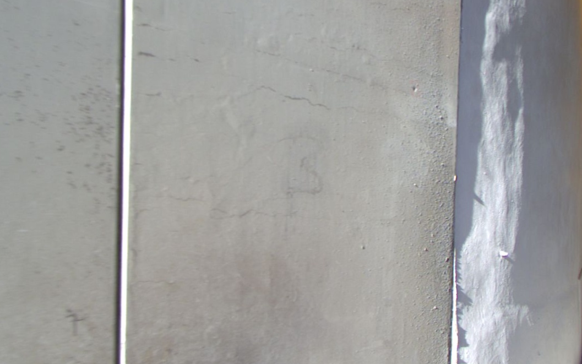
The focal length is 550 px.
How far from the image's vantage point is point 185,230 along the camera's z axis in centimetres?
197

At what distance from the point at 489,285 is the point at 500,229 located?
1.23 ft

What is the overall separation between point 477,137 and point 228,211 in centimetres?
189

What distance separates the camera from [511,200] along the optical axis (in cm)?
366

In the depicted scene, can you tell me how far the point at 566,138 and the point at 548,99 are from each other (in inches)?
23.8

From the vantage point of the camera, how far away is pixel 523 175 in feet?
12.4

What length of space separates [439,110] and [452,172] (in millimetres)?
342

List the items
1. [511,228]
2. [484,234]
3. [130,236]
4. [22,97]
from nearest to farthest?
[22,97] → [130,236] → [484,234] → [511,228]

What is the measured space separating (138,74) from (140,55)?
12 centimetres

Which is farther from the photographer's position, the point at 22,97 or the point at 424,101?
the point at 424,101

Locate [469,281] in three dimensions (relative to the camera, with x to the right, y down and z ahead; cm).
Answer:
(104, 56, 320)

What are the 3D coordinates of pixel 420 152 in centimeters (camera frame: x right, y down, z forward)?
(68, -15, 292)

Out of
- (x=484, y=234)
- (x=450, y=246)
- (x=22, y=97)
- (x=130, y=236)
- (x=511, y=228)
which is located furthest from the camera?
(x=511, y=228)

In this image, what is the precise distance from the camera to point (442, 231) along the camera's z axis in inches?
119

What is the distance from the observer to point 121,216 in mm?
1725

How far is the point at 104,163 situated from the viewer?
67.3 inches

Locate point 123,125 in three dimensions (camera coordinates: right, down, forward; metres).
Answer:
(-0.53, -0.17, 1.73)

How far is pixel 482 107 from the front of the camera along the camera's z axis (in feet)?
11.1

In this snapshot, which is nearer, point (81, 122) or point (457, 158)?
point (81, 122)

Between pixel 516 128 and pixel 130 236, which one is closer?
pixel 130 236

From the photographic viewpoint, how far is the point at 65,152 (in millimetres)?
1662

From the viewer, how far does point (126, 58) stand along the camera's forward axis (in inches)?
73.4

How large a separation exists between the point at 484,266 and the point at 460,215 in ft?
1.29
